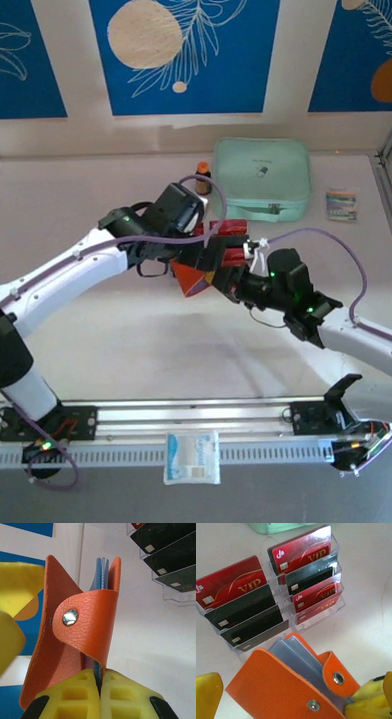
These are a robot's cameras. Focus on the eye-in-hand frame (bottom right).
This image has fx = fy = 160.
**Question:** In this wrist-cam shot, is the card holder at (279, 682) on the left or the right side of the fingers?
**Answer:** Left.

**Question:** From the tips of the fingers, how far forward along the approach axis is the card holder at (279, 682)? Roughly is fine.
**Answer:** 0.01 meters.

